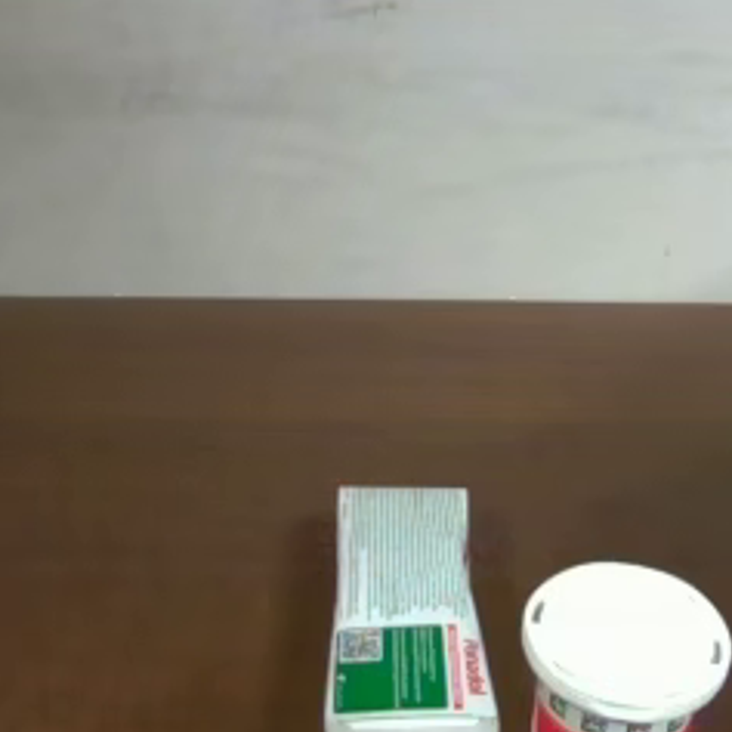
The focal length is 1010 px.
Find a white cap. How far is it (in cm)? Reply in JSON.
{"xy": [625, 628], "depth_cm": 16.4}
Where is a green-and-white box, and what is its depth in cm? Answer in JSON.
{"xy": [412, 715], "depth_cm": 29.4}
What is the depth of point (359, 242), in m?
0.61
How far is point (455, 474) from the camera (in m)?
0.46
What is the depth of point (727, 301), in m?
0.62
